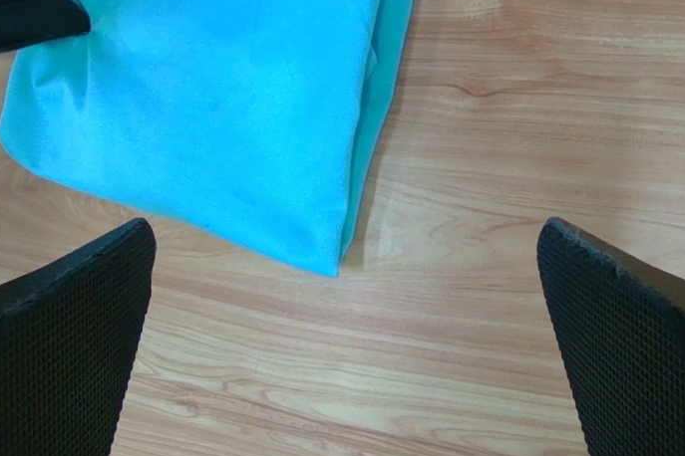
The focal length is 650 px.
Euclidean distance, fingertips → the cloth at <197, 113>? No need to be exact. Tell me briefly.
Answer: 0.23 m in a straight line.
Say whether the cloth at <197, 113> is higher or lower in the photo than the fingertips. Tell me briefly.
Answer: In the photo, the cloth at <197, 113> appears higher than the fingertips.
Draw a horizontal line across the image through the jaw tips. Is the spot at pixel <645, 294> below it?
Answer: Yes.
